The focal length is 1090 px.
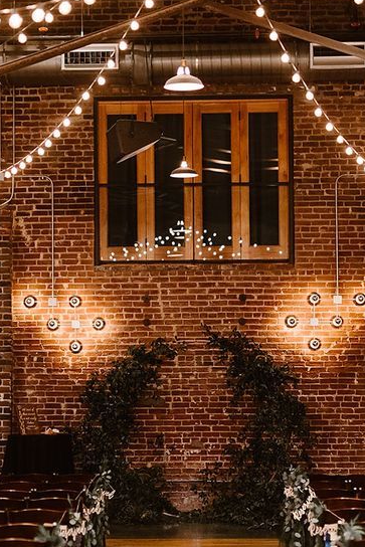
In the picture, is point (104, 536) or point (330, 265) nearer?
point (104, 536)

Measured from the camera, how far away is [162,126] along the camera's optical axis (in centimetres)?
1465

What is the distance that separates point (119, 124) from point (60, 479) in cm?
410

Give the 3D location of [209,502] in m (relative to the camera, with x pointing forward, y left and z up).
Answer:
(14.06, -0.35, -2.95)

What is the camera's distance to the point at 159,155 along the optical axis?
48.0 feet

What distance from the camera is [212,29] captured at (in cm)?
1444

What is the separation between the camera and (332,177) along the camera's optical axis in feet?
47.4

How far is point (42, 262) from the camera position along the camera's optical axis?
47.9ft

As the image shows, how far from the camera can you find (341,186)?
14.4 m

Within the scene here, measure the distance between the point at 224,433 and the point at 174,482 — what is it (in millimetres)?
905

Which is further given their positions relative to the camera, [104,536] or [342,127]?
[342,127]

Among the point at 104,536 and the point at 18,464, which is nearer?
the point at 104,536

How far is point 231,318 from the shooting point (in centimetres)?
1439

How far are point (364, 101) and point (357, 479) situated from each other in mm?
5248

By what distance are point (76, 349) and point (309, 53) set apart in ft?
16.0

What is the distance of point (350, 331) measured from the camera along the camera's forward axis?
14352 mm

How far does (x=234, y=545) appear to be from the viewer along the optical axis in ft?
39.0

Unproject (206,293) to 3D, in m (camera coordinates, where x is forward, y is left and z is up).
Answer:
(14.44, -0.32, -0.26)

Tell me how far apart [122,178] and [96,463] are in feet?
12.4

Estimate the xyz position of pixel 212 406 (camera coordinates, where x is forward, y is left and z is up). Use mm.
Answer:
(14313, -397, -1750)

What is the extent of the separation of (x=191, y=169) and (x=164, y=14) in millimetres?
4182
